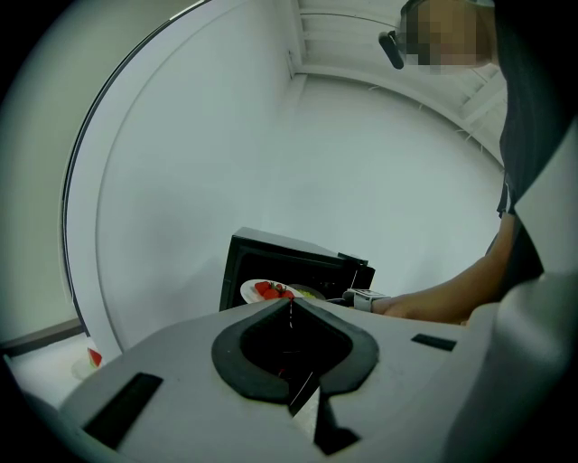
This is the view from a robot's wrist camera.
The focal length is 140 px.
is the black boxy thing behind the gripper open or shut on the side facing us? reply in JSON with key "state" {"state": "open"}
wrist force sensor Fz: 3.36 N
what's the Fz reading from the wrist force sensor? The wrist force sensor reads 3.36 N on Fz.
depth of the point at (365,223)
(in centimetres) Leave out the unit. 96.5
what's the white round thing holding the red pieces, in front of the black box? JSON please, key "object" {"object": "plate"}
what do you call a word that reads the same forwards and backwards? It's called a palindrome.
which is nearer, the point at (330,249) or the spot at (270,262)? spot at (270,262)
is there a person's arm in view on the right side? Yes, a person's arm reaches in from the right.
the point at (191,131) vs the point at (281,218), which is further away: point at (281,218)
